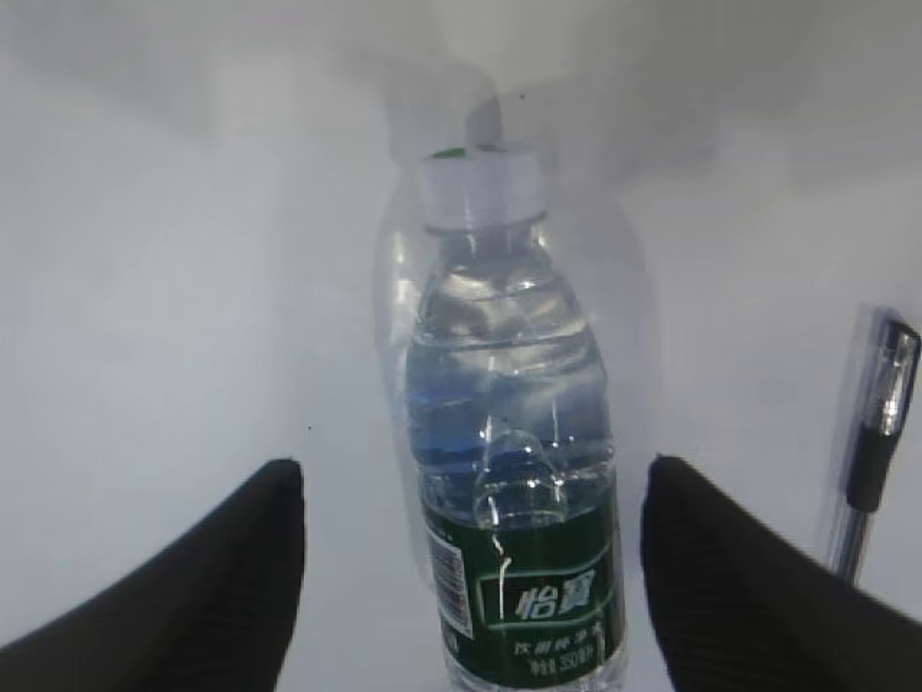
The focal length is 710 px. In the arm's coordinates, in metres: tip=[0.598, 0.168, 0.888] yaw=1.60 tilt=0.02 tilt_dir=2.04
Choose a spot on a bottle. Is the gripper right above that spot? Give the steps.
Bottle: pixel (507, 404)
Where the gripper would land: (468, 343)
Gap right in the image ~ 0.011 m
Gap up in the image ~ -0.014 m
Image right, in the arm's axes = (cos(yaw), sin(yaw)) = (cos(1.60), sin(1.60)) = (-0.029, 1.000)
Image up, in the arm's axes = (-sin(yaw), cos(yaw)) = (-1.000, -0.029)
Move = gap right * image right + gap up * image up = 0.011 * (-0.029, 1.000) + (-0.014) * (-1.000, -0.029) = (0.014, 0.011) m
New position = tip + move = (0.598, 0.168) + (0.014, 0.011) = (0.612, 0.179) m
Distance to move = sqrt(0.014**2 + 0.011**2) = 0.018 m
Lined up (within 0.02 m)? 0.018 < 0.02, so yes
